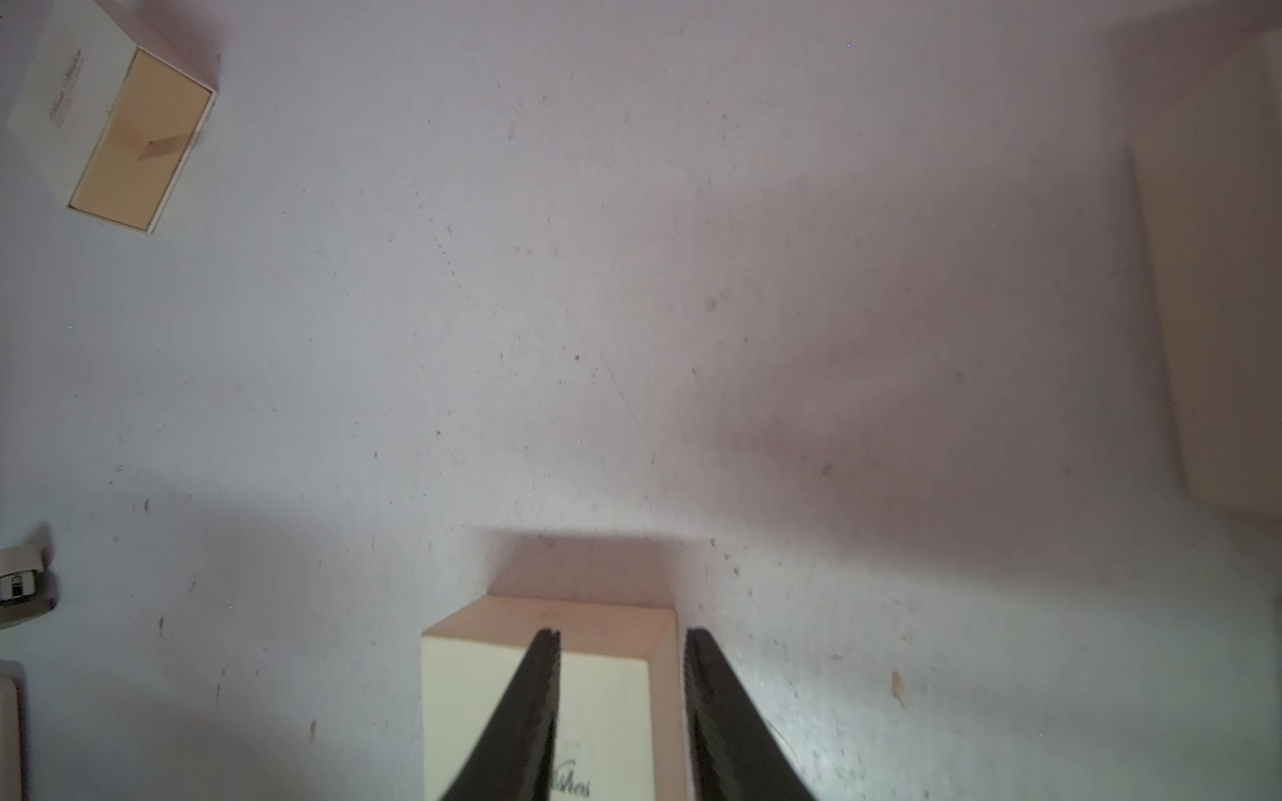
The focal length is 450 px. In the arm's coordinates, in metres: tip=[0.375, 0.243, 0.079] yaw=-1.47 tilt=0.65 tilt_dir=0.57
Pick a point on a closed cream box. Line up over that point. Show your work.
Closed cream box: pixel (111, 117)
Going straight down, the gripper lands at: (684, 575)
Error right in the picture ≈ -0.286 m
Error up in the picture ≈ 0.199 m
Picture right, in the arm's axes = (cos(yaw), sin(yaw)) = (cos(-1.47), sin(-1.47)) = (0.101, -0.995)
Picture up, in the arm's axes = (-sin(yaw), cos(yaw)) = (0.995, 0.101)
Move = error right · picture right + error up · picture up = -0.286 · (0.101, -0.995) + 0.199 · (0.995, 0.101) = (0.169, 0.305) m
Goal = tip + move = (0.375, 0.243) + (0.169, 0.305) = (0.544, 0.548) m
Distance to move = √(0.169² + 0.305²) = 0.349 m
Already lined up (within 0.02 m)? 0.349 ≥ 0.02, so no
